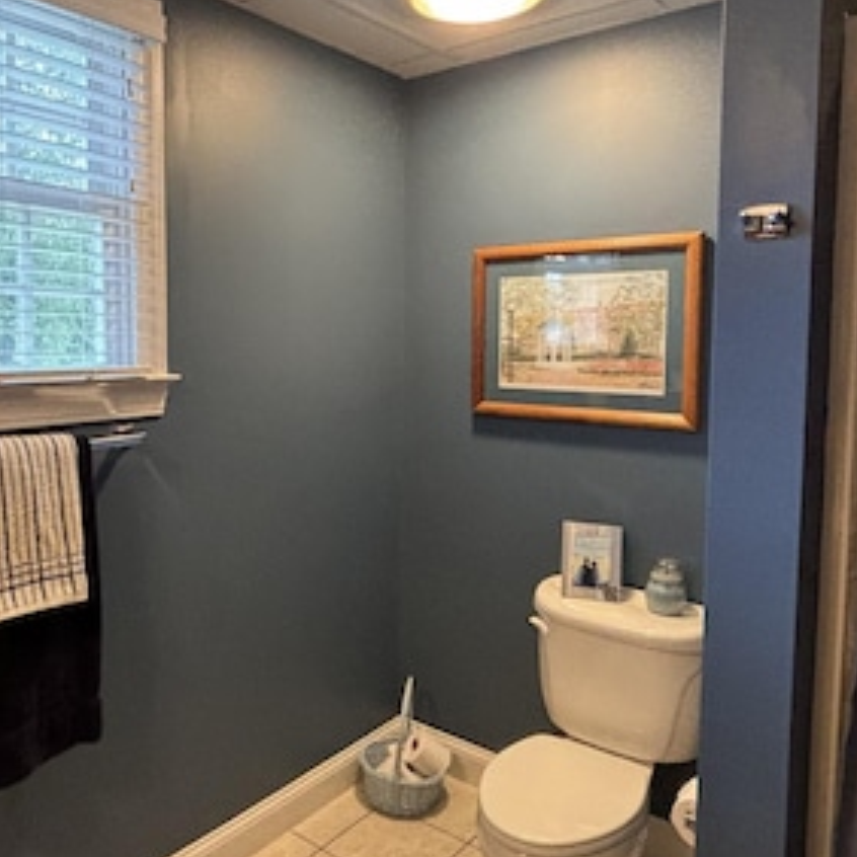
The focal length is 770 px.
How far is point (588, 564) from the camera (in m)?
2.125
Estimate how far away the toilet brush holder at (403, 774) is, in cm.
237.7
